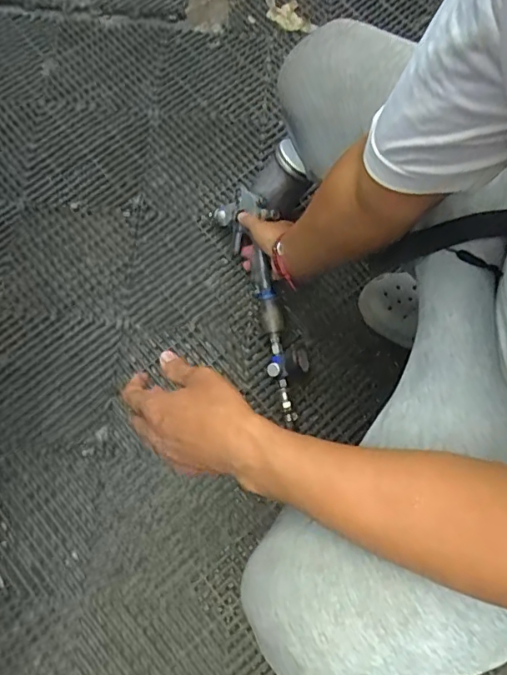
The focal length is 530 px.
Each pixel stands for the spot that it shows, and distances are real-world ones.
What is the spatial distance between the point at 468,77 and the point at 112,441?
665 millimetres

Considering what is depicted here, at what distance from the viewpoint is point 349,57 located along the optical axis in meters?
0.52

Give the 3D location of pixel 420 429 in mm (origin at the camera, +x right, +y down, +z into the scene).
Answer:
(144, 79, 454)

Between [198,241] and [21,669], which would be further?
[198,241]

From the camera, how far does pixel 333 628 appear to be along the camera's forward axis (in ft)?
1.23

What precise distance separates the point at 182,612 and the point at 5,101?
2.977 ft

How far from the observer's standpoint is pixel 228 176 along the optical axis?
934mm

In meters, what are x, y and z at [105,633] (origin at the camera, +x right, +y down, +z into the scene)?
(-0.203, 0.406, 0.724)

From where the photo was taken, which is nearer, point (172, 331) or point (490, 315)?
point (490, 315)

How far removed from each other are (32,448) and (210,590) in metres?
0.33

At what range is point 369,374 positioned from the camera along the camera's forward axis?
84.1cm

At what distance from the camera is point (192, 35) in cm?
100.7

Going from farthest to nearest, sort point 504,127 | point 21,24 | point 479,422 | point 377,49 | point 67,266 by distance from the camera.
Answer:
point 21,24, point 67,266, point 377,49, point 479,422, point 504,127

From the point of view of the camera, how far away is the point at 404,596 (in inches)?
14.98

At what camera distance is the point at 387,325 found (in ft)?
2.70

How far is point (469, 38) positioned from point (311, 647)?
41.3 centimetres

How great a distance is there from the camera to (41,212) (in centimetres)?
90.3

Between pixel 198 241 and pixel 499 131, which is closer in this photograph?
pixel 499 131

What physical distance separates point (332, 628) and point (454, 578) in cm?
9.5

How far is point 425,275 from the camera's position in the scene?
51.2 centimetres

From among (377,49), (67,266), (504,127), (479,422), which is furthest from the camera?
(67,266)

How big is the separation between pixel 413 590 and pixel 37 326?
675mm

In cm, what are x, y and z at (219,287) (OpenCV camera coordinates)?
(-5.6, -8.2, 87.6)
